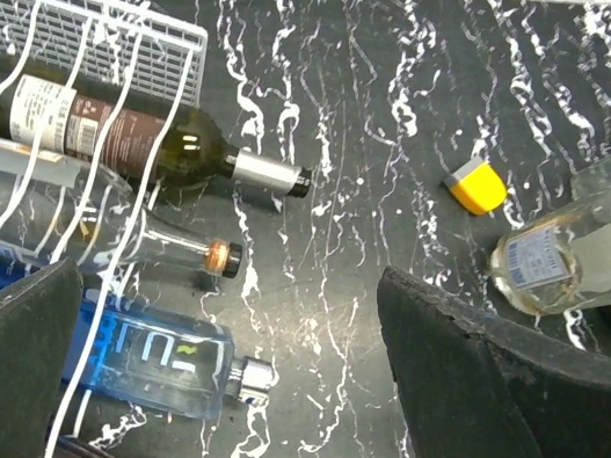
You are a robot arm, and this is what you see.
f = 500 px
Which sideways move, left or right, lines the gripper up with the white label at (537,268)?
right
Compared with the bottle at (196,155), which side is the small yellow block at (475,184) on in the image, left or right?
right
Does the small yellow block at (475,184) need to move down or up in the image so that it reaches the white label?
down
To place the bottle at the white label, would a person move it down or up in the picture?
down
